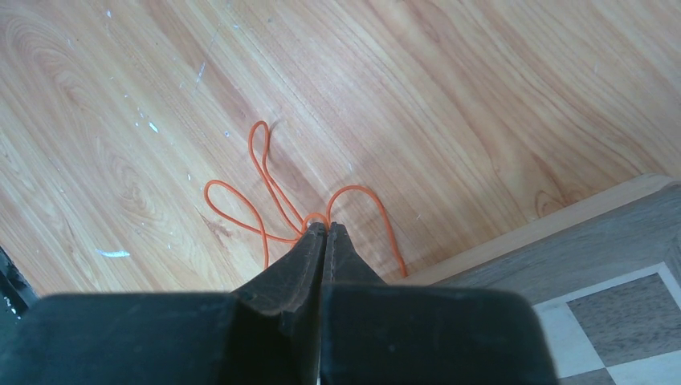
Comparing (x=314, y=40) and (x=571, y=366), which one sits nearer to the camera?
(x=571, y=366)

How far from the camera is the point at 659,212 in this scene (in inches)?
4.62

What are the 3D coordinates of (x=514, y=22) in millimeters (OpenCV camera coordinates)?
(72, -68, 138)

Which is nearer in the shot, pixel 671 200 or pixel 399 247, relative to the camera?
pixel 671 200

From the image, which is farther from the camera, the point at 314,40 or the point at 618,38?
the point at 314,40

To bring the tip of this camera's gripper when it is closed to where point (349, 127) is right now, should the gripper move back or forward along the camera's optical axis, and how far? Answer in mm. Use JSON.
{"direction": "forward", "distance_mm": 21}

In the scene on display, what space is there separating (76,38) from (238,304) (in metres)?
0.258

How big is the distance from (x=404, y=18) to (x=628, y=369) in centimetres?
16.8

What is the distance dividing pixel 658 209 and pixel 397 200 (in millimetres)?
97

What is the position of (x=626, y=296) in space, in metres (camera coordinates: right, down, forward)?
(0.107, 0.039, 0.125)

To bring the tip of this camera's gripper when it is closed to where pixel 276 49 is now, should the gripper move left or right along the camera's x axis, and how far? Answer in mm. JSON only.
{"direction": "left", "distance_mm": 25}

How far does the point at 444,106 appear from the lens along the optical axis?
15.4cm

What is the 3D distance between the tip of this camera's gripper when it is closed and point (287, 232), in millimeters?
53

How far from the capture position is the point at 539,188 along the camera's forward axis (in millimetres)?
149

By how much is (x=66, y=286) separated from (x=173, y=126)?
185mm

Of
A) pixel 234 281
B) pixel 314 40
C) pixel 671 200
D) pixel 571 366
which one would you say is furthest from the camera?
pixel 234 281

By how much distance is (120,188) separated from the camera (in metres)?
0.233

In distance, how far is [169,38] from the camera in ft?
0.635

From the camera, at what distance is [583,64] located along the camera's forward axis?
0.134 m

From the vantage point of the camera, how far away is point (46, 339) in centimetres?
3.1

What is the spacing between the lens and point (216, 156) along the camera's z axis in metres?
0.201

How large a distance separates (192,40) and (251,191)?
89 millimetres

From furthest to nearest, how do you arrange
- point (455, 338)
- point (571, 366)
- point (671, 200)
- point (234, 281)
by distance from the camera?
point (234, 281)
point (571, 366)
point (671, 200)
point (455, 338)

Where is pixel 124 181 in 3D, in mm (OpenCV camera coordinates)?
(-143, -6, 230)

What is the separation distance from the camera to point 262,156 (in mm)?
191

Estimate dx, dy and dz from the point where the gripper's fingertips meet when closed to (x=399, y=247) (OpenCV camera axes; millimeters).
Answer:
(38, 11, 27)

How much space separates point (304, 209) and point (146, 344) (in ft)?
0.523
